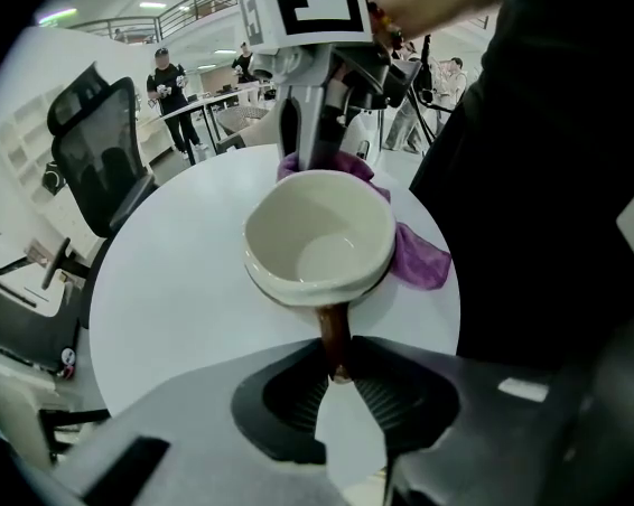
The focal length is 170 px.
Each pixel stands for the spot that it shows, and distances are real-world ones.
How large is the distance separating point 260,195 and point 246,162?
11.5 cm

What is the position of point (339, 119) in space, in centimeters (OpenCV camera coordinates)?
(1.8, -11.8, 12.5)

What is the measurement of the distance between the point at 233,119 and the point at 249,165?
29.41 inches

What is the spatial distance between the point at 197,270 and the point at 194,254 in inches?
1.00

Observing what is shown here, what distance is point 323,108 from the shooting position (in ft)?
0.36

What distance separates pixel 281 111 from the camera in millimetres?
142

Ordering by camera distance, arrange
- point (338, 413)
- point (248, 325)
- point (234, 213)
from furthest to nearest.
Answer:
point (234, 213)
point (248, 325)
point (338, 413)

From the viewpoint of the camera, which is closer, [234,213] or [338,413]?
[338,413]

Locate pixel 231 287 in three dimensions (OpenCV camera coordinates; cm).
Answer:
(-8.8, 3.5, 16.4)

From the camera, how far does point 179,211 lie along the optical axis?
0.23m

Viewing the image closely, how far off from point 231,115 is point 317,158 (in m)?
1.00

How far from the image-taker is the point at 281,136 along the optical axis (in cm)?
16.4

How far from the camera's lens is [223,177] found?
0.28 metres

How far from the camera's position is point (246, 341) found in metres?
0.14

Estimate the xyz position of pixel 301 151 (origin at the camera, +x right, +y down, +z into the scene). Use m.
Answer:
(-0.015, -0.093, 0.142)

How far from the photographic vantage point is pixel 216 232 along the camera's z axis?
0.674 ft

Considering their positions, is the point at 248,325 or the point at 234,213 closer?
the point at 248,325

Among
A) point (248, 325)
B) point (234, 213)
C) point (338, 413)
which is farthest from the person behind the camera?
point (234, 213)

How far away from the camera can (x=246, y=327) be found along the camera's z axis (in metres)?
0.14

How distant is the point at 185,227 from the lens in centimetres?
21.1

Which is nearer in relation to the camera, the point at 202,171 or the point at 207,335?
the point at 207,335

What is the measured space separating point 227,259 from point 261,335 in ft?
0.31
